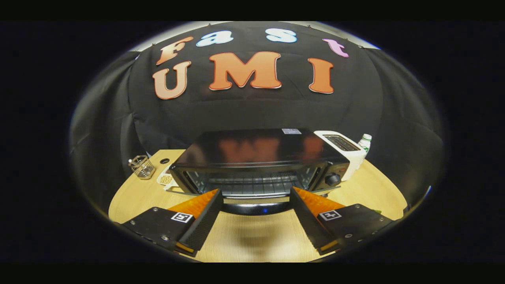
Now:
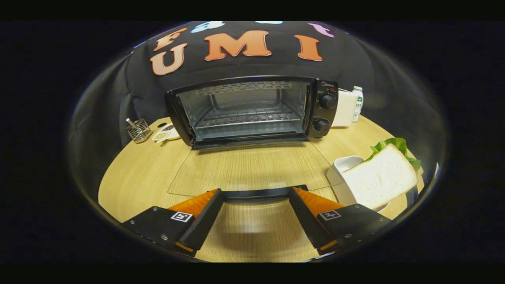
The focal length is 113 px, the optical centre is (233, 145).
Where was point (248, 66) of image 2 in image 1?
[255, 101]
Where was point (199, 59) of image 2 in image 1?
[204, 86]
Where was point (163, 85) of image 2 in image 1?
[166, 111]
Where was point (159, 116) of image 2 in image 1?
[162, 143]
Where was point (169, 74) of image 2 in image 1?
[171, 99]
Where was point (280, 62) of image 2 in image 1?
[290, 97]
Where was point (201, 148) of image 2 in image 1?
hidden
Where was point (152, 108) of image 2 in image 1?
[153, 133]
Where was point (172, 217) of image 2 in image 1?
on the gripper
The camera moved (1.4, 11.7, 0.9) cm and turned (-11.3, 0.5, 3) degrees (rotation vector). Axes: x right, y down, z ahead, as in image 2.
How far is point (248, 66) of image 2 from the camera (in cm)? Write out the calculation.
In image 1: (255, 101)
Lens distortion: too large to triangulate
Depth by eye ≈ 51.1 cm
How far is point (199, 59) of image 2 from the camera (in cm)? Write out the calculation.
In image 1: (204, 86)
Lens distortion: too large to triangulate
Depth by eye ≈ 50.0 cm
